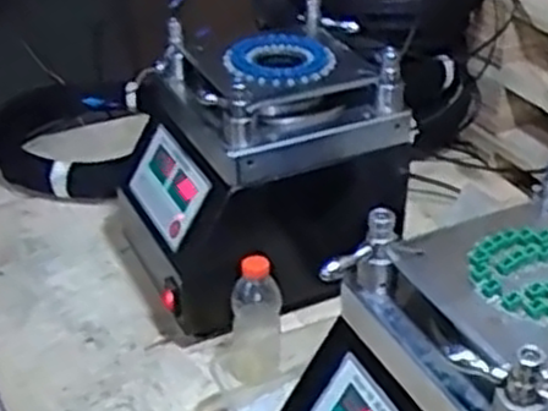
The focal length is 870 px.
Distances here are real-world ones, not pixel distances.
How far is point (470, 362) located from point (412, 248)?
0.127m

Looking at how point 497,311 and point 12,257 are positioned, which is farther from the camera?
point 12,257

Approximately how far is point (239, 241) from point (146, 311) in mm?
171

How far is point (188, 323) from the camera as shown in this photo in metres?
0.993

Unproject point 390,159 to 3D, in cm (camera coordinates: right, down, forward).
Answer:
(14.1, -5.5, 104.1)

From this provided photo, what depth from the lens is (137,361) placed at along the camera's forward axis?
0.979 m

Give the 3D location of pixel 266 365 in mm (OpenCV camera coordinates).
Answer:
(-8, 171, 932)

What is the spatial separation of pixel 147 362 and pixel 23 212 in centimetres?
35.2

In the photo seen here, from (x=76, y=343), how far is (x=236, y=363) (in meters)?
0.193

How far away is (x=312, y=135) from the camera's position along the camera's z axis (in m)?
0.930

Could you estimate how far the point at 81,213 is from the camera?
1.239m

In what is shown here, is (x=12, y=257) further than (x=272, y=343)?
Yes

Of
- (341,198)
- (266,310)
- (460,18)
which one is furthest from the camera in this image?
(460,18)

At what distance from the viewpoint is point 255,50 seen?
0.994 metres

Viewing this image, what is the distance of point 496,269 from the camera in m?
0.636

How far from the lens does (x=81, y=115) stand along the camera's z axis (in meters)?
1.444

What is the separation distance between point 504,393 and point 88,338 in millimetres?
584

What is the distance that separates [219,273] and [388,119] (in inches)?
9.83

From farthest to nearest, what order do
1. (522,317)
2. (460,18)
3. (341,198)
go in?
(460,18) → (341,198) → (522,317)

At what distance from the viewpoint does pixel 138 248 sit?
3.767ft

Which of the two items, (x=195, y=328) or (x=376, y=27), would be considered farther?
(x=376, y=27)

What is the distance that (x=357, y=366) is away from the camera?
0.683 meters

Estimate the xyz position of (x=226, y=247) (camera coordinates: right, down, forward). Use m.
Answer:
(-0.050, 0.046, 0.941)
